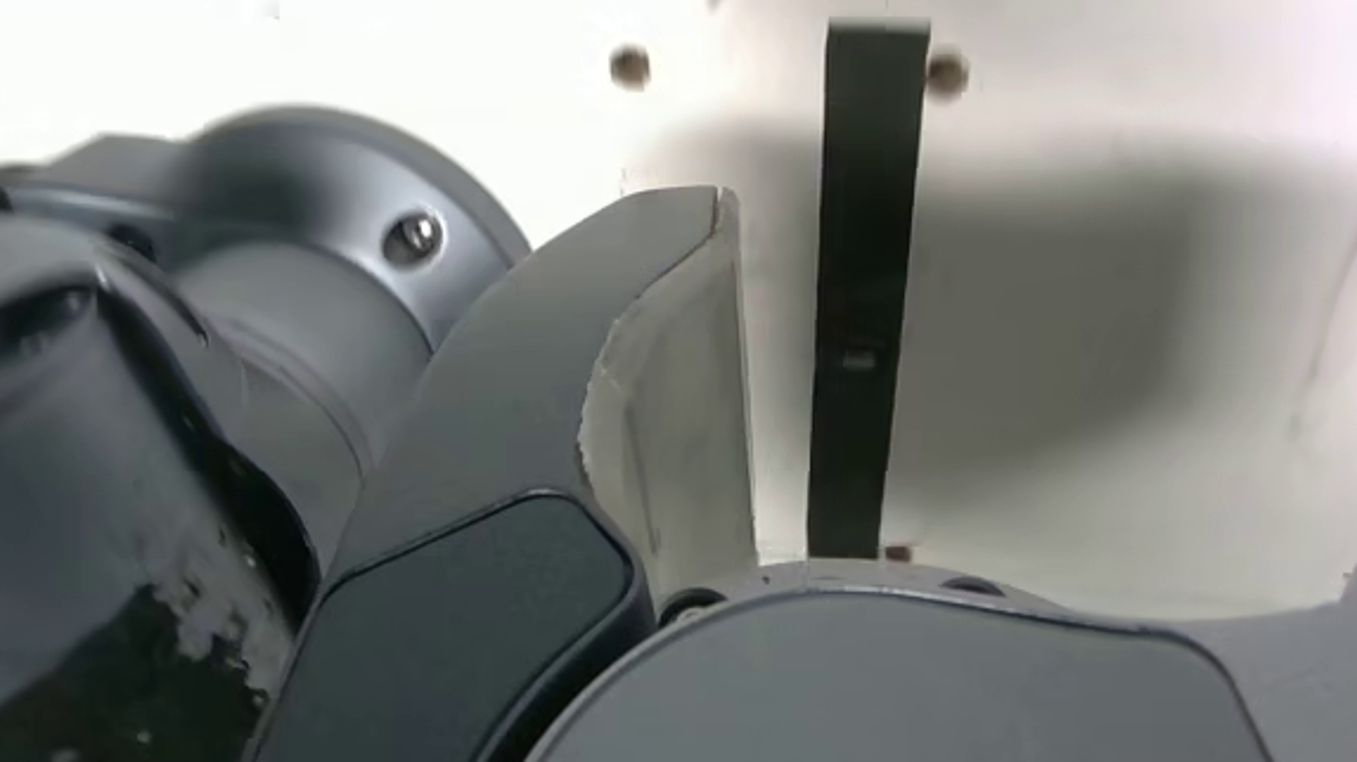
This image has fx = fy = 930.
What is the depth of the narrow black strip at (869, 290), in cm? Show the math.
Actual span ≈ 2.0 cm
Endpoints: (818, 289), (906, 292)
Span in the image = √((906 - 818)² + (292 - 289)²) = 88 px
Distance from the camera = focal length × actual span / span in the image = 930 × 2.0 / 88 = 21.1 cm
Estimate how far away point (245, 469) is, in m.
0.153
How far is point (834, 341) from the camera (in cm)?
22.1
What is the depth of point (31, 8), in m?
0.203
